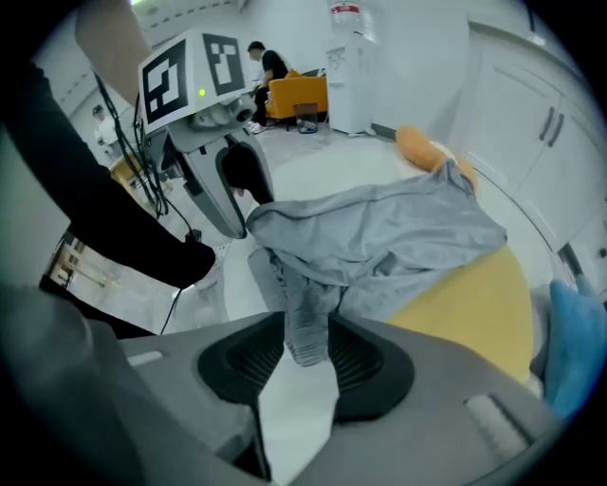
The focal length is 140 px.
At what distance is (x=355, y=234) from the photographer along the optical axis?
0.508ft

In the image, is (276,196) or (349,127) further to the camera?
(349,127)

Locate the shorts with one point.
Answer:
(379, 236)

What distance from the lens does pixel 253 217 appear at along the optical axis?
0.160 meters

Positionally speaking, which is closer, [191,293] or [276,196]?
[276,196]

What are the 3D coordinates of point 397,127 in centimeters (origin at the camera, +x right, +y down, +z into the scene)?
(76.6, -95.2, 85.6)

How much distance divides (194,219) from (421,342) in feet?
2.845

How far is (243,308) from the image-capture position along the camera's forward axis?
175mm

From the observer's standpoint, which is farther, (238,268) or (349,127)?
(349,127)

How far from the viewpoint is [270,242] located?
6.14 inches

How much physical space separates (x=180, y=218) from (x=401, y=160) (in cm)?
104.8

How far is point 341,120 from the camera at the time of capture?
3.337 feet

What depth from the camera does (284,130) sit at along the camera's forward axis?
4.313 feet

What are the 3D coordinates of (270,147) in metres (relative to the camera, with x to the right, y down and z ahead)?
(-0.274, -0.790, 1.032)

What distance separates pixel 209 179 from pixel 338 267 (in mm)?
143

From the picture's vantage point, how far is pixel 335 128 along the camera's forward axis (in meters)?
1.140

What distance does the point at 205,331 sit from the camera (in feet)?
0.197

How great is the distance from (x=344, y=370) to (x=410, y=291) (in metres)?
0.096
